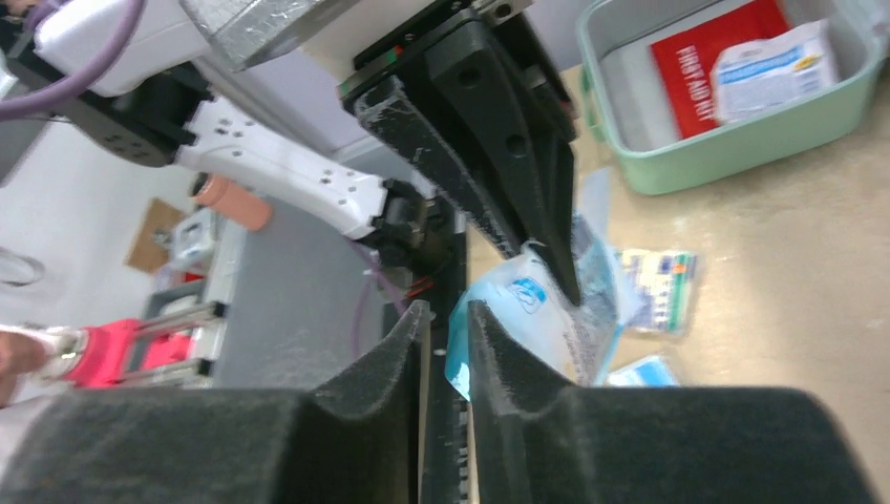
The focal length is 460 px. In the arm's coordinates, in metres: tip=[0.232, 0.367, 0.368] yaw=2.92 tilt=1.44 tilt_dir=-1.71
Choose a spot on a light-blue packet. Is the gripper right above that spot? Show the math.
Light-blue packet: pixel (535, 314)
Spot straight below the gripper: (653, 441)
Error right in the image ≈ 0.014 m, ignoring height (the point only appears left of the landing spot because of the viewpoint)
Error up in the image ≈ 0.009 m
Image right, in the arm's axes = (cos(yaw), sin(yaw)) = (cos(2.92), sin(2.92)) = (-0.976, 0.220)
Image up, in the arm's axes = (-sin(yaw), cos(yaw)) = (-0.220, -0.976)
Move = error right × image right + error up × image up = 0.014 × (-0.976, 0.220) + 0.009 × (-0.220, -0.976) = (-0.016, -0.006) m
Goal = tip + move = (0.232, 0.367) + (-0.016, -0.006) = (0.216, 0.361) m
Distance to move = √((-0.016)² + (-0.006)²) = 0.017 m
Lined up (within 0.02 m)? 0.017 < 0.02, so yes
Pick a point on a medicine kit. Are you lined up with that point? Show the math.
Medicine kit: pixel (669, 163)
Spot straight below the gripper: (653, 441)
Error right in the image ≈ 0.079 m
Error up in the image ≈ 0.243 m
Image right, in the arm's axes = (cos(yaw), sin(yaw)) = (cos(2.92), sin(2.92)) = (-0.976, 0.220)
Image up, in the arm's axes = (-sin(yaw), cos(yaw)) = (-0.220, -0.976)
Move = error right × image right + error up × image up = 0.079 × (-0.976, 0.220) + 0.243 × (-0.220, -0.976) = (-0.131, -0.220) m
Goal = tip + move = (0.232, 0.367) + (-0.131, -0.220) = (0.101, 0.147) m
Distance to move = √((-0.131)² + (-0.220)²) = 0.256 m
Lined up (within 0.02 m)? 0.256 ≥ 0.02, so no
